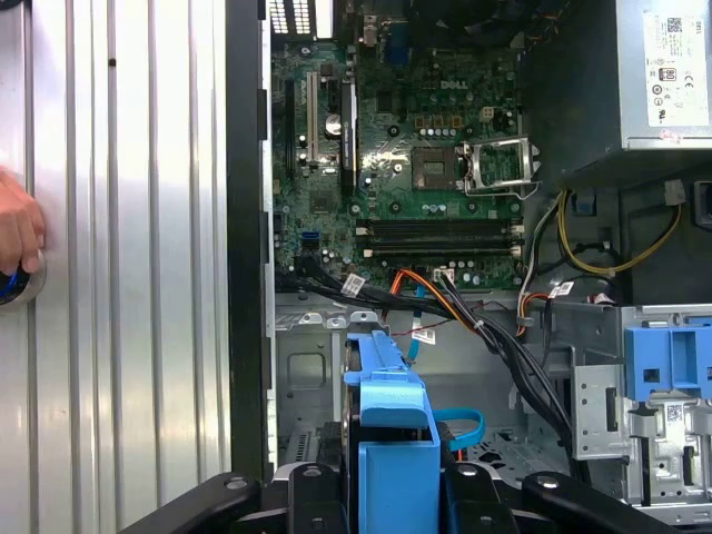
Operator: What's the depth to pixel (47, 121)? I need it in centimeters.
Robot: Around 43.1 centimeters.
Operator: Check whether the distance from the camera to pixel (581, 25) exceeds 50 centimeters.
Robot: No.
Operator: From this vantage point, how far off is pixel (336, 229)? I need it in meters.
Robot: Around 0.421 meters.
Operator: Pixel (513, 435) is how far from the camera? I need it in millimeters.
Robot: Around 436 millimeters.
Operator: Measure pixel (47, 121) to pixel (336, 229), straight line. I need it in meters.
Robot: Around 0.307 meters.
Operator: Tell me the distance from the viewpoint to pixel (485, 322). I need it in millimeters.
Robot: Around 375 millimeters.
